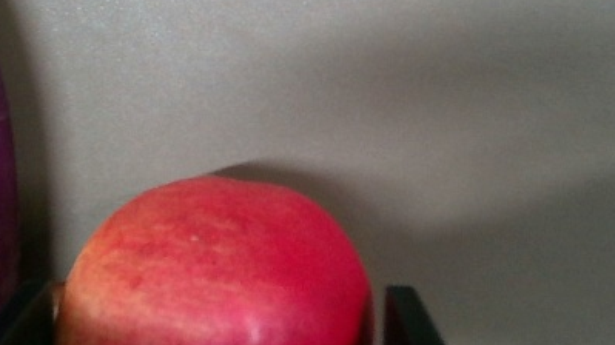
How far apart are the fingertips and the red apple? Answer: approximately 38mm
